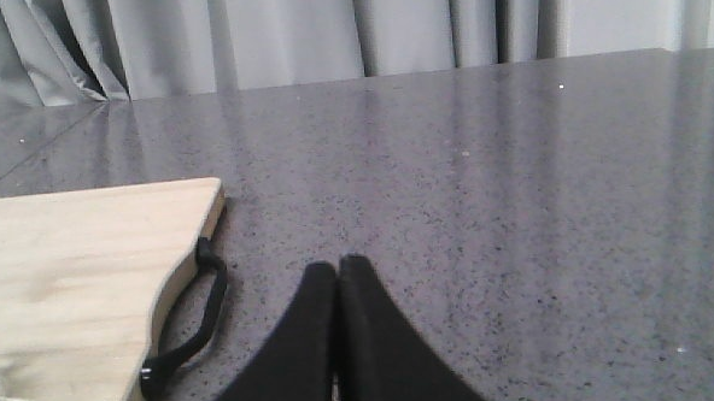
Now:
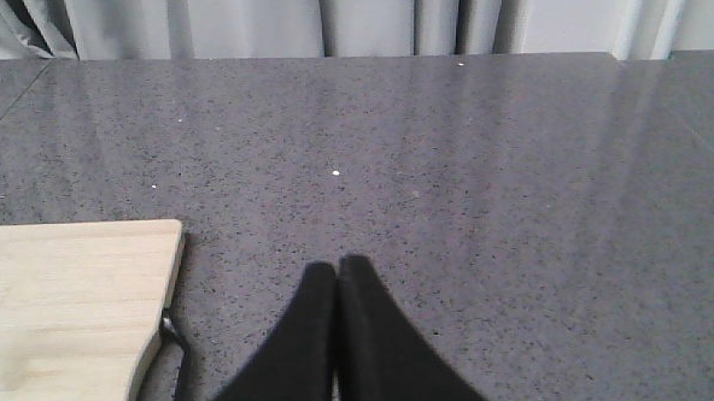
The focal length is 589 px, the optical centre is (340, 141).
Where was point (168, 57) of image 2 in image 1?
[214, 90]
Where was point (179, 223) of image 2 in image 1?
[218, 180]
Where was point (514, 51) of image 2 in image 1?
[559, 55]
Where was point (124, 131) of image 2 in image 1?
[169, 138]
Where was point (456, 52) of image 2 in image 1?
[499, 61]
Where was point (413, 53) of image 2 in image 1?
[454, 66]
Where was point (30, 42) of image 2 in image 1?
[85, 85]
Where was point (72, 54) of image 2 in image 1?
[124, 95]
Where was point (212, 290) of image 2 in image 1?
[253, 234]
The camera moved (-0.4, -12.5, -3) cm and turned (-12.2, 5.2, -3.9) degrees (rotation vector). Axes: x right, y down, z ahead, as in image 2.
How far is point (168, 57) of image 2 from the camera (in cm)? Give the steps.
Match in image 1: (214, 90)
Lens distortion: small
Without the rotation = (214, 90) rotated by (12.2, -5.2, 3.9) degrees = (158, -55)
Disparity in y = -55 - 57 = -112 px
Pixels from centre = -55 - 141 = -196 px
Depth = (focal length * move down - pixels from centre * move ahead) / disparity = (589 * (-12.5) - (-196) * (-3)) / (-112) = (-7362.5 - 588) / (-112) = -7950.5 / (-112) = 71.0 cm
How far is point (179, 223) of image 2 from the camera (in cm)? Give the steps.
Match in image 1: (218, 180)
Lens distortion: small
Without the rotation = (218, 180) rotated by (12.2, -5.2, 3.9) degrees = (161, 43)
Disparity in y = 43 - 223 = -180 px
Pixels from centre = 43 - 141 = -98 px
Depth = (focal length * move down - pixels from centre * move ahead) / disparity = (589 * (-12.5) - (-98) * (-3)) / (-180) = (-7362.5 - 294) / (-180) = -7656.5 / (-180) = 42.5 cm
